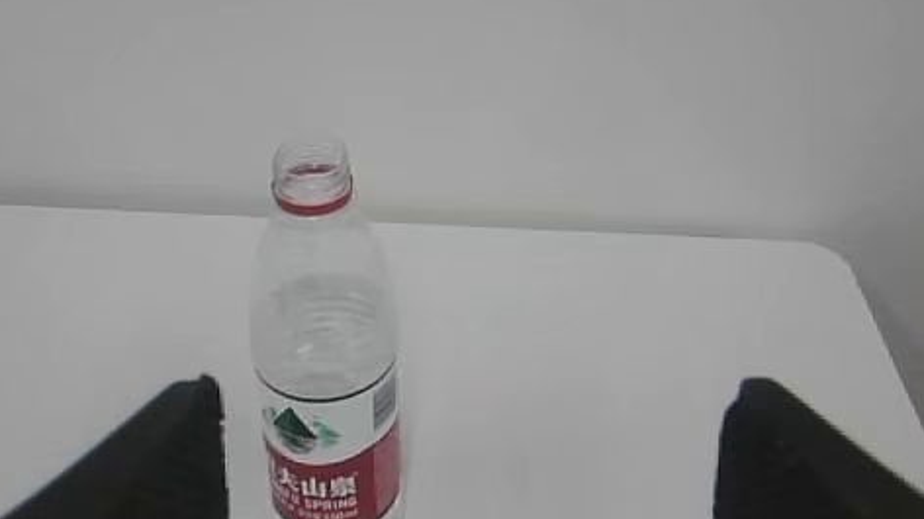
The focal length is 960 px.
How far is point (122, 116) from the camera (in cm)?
67.4
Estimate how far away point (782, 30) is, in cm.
60.9
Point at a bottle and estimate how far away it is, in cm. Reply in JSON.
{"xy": [327, 369], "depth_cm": 39.4}
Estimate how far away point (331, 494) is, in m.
0.431
